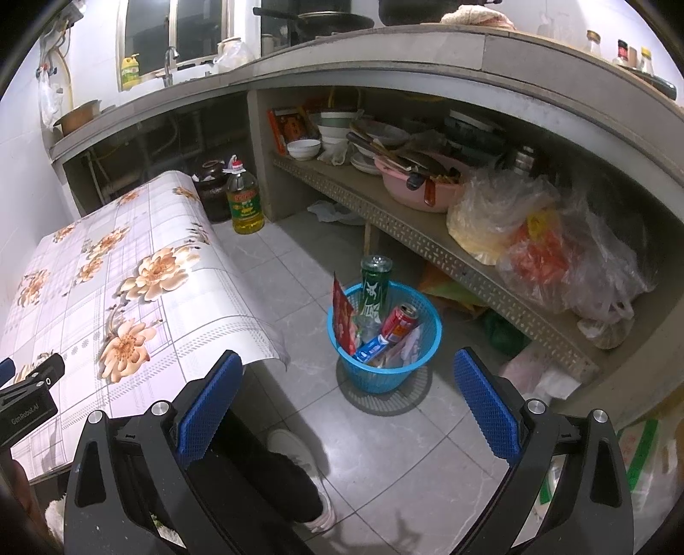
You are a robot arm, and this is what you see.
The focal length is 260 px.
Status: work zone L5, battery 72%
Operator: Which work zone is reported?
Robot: The reported work zone is L5.
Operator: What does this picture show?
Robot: It shows a kitchen with a flower-patterned tablecloth, a curved counter with a cluttered shelf beneath it, and a blue basket of rubbish on the tiled floor.
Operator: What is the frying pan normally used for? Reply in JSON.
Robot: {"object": "frying pan", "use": "frying food"}
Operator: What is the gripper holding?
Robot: The gripper isn't holding anything.
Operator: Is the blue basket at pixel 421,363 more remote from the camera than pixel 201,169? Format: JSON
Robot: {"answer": false}
